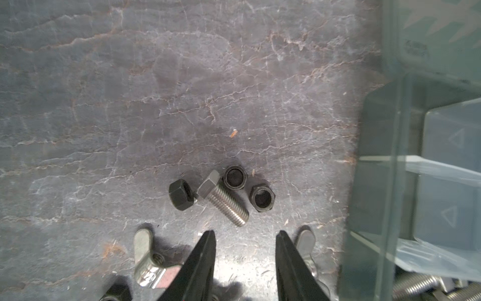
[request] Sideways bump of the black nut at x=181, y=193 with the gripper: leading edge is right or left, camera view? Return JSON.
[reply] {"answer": "left"}
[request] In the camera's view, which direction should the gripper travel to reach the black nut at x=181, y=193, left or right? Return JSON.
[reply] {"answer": "left"}
